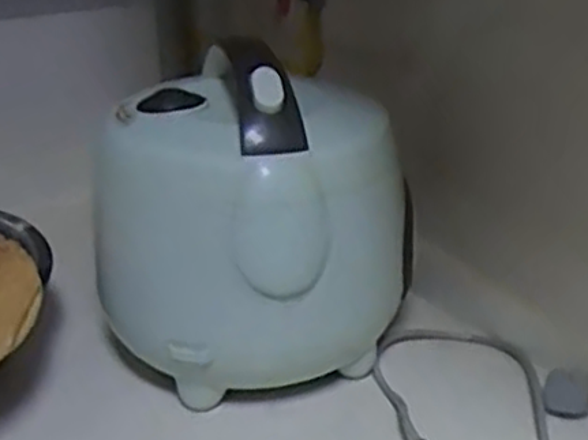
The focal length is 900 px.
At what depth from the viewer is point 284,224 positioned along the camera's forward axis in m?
0.65

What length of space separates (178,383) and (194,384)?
0.02 meters

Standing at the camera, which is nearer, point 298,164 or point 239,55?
point 298,164

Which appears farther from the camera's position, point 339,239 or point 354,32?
point 354,32

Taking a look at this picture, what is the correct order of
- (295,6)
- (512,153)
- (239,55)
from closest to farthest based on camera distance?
(239,55) < (295,6) < (512,153)

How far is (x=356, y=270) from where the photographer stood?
67.6cm

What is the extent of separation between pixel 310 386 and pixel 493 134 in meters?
0.42

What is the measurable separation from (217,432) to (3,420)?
0.561 ft

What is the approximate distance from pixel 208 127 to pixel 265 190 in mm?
75

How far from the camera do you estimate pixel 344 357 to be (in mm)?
732

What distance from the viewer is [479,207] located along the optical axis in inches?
40.62

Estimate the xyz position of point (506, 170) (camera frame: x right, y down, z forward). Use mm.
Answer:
(247, -57, 1032)

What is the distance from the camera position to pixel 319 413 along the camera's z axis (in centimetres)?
72.3

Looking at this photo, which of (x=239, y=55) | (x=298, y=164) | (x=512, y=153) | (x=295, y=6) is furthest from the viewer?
(x=512, y=153)

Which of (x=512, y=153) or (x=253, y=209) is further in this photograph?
(x=512, y=153)

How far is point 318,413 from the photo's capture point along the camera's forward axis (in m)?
0.72

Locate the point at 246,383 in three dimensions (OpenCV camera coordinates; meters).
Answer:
(-0.038, 0.130, 0.721)

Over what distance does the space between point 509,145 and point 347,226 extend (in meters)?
0.43

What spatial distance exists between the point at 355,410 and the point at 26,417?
0.848 feet

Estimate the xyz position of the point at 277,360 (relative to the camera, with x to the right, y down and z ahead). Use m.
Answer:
(-0.013, 0.110, 0.709)

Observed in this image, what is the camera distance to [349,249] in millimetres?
661

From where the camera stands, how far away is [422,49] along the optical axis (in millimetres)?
926

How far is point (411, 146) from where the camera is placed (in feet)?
3.18
